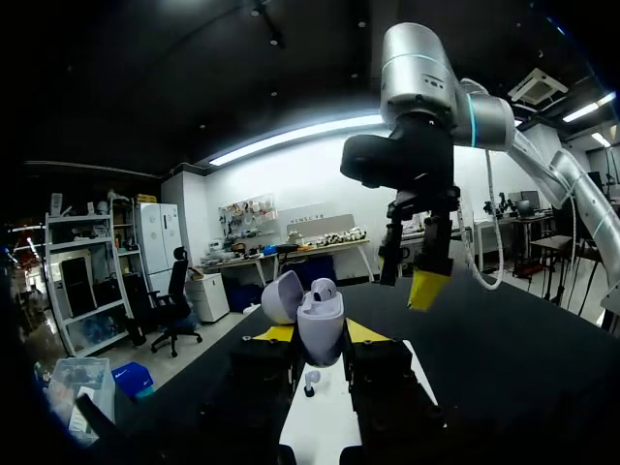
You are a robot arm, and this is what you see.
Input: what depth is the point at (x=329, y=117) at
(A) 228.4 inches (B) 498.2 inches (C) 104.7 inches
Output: C
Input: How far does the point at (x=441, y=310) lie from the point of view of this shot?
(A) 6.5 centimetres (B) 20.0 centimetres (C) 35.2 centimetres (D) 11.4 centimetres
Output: C
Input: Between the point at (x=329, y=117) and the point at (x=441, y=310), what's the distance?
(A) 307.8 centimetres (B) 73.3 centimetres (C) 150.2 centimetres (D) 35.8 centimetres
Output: A
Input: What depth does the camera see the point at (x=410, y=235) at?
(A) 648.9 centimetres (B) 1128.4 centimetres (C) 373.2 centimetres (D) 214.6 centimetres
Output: D
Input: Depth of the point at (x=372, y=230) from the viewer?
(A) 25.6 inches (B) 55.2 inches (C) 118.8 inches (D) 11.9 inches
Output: C
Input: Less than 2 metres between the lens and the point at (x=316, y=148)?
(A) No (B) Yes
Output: A
